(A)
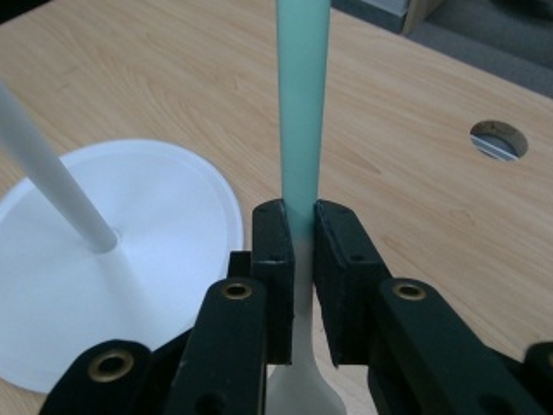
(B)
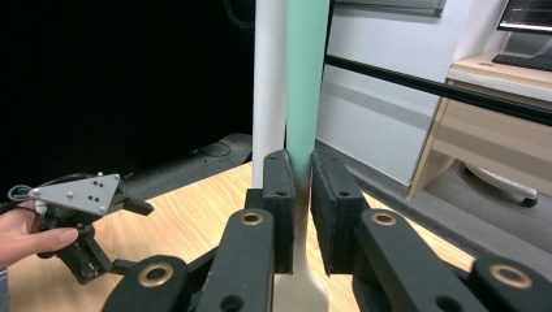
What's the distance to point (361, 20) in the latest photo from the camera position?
143.4 cm.
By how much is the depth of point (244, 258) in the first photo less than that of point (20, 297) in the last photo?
29.2 cm.
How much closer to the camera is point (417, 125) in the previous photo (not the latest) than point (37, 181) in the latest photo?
89.1 cm.
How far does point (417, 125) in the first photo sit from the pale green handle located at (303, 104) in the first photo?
30.6 cm.
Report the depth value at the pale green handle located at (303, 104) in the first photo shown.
8.1 cm.
